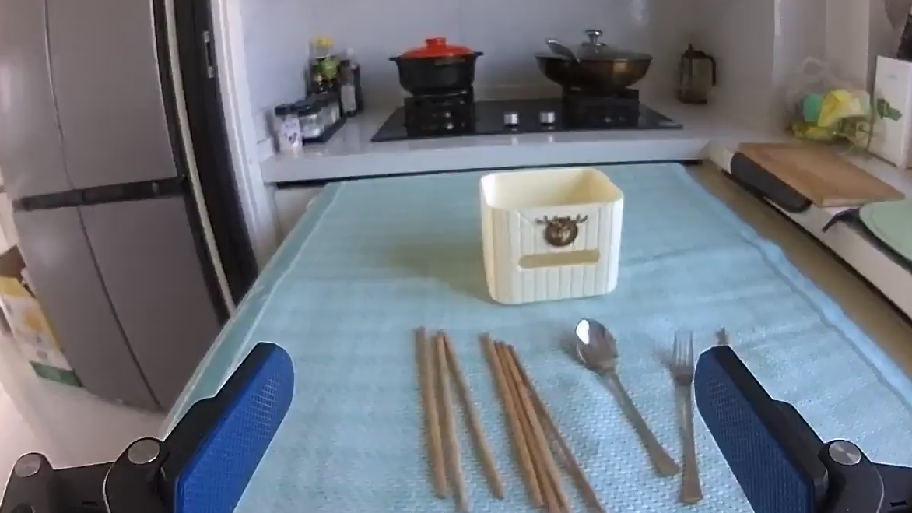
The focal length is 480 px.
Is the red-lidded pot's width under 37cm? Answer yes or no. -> Yes
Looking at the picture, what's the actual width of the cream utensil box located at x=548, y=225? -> About 15.9cm
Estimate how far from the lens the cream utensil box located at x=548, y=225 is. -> About 52.7cm
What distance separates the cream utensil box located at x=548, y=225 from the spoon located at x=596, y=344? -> About 14.1cm
